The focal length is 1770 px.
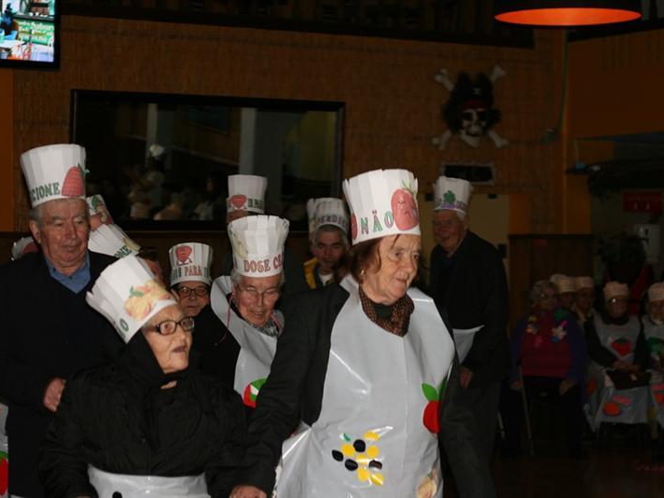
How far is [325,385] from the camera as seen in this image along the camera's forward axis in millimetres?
4360

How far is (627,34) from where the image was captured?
1458 cm

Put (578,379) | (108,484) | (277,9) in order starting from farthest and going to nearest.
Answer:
(277,9) → (578,379) → (108,484)

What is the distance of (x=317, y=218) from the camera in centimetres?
876

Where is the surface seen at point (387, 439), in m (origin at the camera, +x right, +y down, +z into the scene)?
(0.14, 0.47, 4.33)

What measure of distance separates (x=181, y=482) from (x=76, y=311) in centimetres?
85

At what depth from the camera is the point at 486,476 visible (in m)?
4.52

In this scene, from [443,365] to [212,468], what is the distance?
67 centimetres

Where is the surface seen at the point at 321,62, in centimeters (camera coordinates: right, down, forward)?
(-9, -150, 1433)

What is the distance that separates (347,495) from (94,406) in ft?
2.30

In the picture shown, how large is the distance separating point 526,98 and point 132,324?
11.8 meters

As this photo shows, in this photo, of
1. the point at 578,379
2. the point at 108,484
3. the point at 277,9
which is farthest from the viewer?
the point at 277,9

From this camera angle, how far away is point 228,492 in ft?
13.8

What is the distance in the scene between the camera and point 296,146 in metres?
14.2

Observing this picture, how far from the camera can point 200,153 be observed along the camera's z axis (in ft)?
45.2

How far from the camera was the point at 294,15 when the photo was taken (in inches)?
558

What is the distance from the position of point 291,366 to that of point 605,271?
1071cm

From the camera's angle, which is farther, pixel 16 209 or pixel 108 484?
pixel 16 209

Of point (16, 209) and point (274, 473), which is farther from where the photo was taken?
point (16, 209)

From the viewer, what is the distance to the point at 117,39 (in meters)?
13.2

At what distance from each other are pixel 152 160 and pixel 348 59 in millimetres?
1997

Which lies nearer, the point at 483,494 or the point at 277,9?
the point at 483,494

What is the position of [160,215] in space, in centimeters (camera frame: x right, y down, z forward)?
(-132, -25, 1363)
